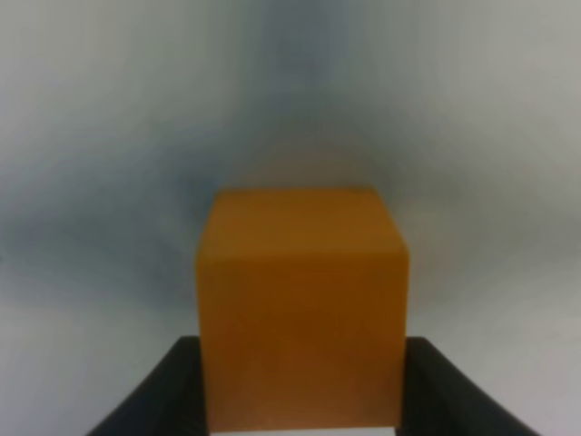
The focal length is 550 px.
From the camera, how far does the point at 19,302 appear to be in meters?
0.152

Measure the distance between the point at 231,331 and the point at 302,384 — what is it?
0.060 feet

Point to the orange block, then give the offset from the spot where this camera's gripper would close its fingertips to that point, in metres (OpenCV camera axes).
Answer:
(300, 300), offset (-0.003, -0.015, -0.019)

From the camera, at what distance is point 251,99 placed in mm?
134

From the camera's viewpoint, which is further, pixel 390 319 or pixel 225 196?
pixel 225 196

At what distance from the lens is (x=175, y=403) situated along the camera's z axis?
0.092 meters

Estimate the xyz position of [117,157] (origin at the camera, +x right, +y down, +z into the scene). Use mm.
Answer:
(-45, -16, 139)

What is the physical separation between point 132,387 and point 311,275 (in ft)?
0.284

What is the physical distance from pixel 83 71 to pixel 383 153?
0.075 metres

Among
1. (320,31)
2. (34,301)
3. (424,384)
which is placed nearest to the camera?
(424,384)

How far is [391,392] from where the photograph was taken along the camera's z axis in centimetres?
11.1

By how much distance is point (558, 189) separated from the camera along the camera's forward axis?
14.3cm

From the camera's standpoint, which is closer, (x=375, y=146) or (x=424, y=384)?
(x=424, y=384)

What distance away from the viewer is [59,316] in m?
0.154

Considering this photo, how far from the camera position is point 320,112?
0.135m

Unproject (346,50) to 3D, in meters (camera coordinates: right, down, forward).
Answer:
(0.012, -0.040, 0.130)

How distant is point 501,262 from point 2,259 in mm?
134

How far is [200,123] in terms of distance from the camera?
5.35 inches
